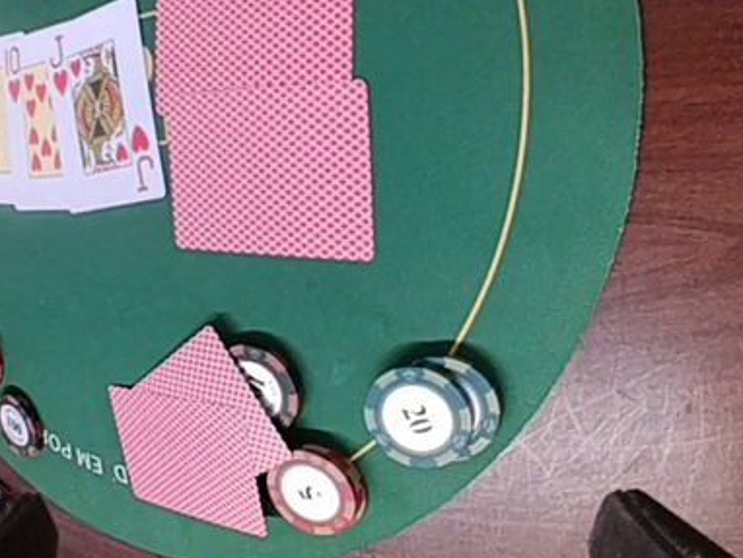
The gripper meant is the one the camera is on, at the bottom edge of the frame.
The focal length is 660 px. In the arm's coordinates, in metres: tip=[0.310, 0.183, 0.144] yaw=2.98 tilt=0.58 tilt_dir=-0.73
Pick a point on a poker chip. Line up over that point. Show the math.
Poker chip: pixel (417, 415)
Going straight down, the gripper lands at: (519, 315)
Gap right in the image ≈ -0.032 m
Gap up in the image ≈ -0.037 m
Image right, in the arm's axes = (cos(yaw), sin(yaw)) = (cos(2.98), sin(2.98)) = (-0.987, 0.161)
Image up, in the arm's axes = (-sin(yaw), cos(yaw)) = (-0.161, -0.987)
Move = gap right × image right + gap up × image up = -0.032 × (-0.987, 0.161) + (-0.037) × (-0.161, -0.987) = (0.038, 0.031) m
Target = tip + move = (0.310, 0.183) + (0.038, 0.031) = (0.348, 0.214) m
Length of the move = √(0.038² + 0.031²) = 0.049 m
Lined up already (within 0.02 m)? 0.049 ≥ 0.02, so no
